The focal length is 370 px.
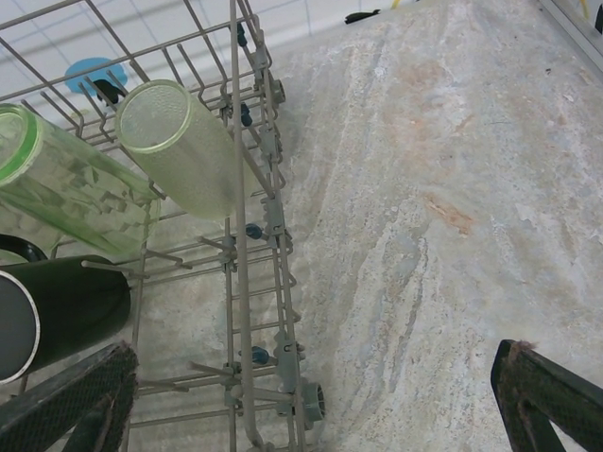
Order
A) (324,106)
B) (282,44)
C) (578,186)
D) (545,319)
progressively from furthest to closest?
1. (282,44)
2. (324,106)
3. (578,186)
4. (545,319)

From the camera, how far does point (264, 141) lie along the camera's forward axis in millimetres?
320

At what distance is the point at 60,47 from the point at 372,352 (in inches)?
21.62

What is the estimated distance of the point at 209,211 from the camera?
1.081ft

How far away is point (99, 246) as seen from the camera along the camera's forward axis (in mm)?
340

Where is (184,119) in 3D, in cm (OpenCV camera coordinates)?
(-7.8, -7.1, 24.8)

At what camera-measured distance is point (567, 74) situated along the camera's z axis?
14.64 inches

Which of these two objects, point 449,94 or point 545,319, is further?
point 449,94

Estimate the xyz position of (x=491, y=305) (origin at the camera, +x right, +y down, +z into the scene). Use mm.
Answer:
(151, 63, 290)

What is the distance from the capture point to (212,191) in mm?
303

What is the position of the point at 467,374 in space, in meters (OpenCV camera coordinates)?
(0.124, 0.111, 0.273)

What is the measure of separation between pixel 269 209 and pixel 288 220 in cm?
9.1

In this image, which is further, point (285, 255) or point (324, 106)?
point (324, 106)

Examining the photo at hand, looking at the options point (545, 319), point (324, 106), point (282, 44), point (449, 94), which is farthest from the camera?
point (282, 44)

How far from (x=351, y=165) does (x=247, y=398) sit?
281 mm

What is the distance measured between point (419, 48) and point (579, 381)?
17.82 inches

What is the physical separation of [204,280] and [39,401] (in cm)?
30.7

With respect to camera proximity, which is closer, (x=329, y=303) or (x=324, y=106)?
(x=329, y=303)

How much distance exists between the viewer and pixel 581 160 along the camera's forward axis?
326mm

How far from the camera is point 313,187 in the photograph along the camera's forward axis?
38.6 centimetres

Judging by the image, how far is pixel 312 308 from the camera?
32.6cm

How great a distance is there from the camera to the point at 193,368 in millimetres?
290

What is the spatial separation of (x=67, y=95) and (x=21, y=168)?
1.274 ft
